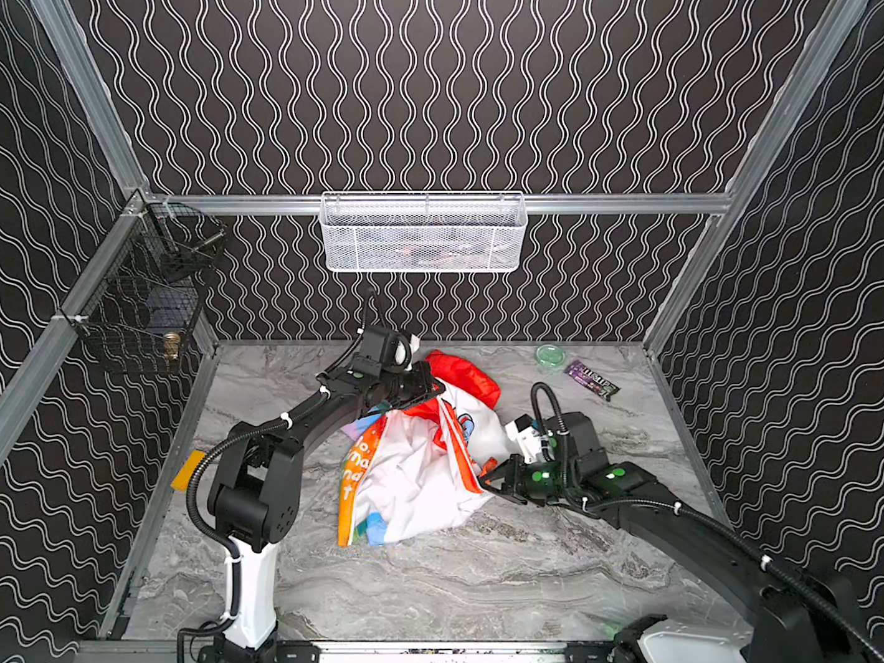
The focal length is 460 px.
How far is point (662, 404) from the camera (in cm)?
110.4
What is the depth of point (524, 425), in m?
0.786
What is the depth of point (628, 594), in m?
0.839
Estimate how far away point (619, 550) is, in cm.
88.8
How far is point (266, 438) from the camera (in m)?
0.564
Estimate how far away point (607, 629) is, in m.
0.798
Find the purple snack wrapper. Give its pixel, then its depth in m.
(576, 369), 1.150 m
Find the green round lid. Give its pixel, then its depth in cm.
(552, 359), 117.8 cm
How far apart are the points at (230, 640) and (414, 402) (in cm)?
47.2
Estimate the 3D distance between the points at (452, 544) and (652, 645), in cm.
36.3
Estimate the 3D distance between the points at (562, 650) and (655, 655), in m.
0.194
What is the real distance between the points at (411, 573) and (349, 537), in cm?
13.4
